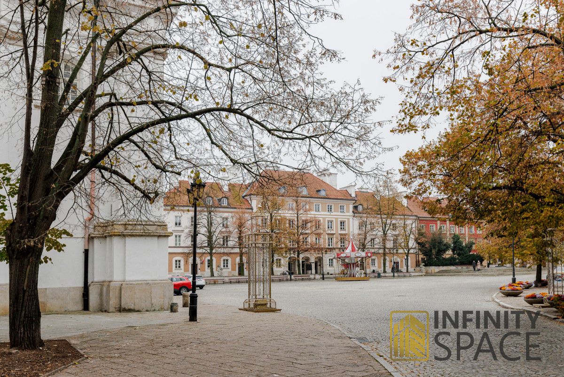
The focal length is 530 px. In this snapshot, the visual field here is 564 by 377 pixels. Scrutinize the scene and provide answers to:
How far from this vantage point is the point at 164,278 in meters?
18.3

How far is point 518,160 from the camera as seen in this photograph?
13.0 m

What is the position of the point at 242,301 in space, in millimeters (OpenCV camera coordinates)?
(-1897, 5453, 25828)

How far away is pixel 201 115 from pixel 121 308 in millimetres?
9167

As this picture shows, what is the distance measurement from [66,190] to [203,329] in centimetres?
500

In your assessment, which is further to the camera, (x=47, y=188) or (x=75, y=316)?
(x=75, y=316)

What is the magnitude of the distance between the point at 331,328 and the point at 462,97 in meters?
6.60

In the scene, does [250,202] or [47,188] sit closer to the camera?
[47,188]

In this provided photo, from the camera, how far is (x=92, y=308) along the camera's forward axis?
17.8 meters

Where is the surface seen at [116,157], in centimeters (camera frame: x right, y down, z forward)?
(-340, -64, 1096)

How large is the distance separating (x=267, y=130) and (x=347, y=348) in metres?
4.50

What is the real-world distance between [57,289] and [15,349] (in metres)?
8.87

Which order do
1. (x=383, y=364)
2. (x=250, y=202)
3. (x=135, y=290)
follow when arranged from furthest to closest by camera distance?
(x=250, y=202) > (x=135, y=290) > (x=383, y=364)

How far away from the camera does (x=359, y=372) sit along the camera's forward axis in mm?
7891

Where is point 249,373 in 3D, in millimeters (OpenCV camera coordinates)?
(-470, 2705, 7805)

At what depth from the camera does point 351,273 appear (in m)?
52.6

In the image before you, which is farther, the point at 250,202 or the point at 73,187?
the point at 250,202

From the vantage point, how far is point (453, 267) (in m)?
78.9

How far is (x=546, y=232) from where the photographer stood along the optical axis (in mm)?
18906

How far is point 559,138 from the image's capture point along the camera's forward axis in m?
12.7

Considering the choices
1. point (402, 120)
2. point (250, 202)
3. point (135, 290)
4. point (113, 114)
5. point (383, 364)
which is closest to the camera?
point (383, 364)

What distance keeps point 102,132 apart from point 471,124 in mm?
9543

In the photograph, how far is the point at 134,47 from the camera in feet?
31.4
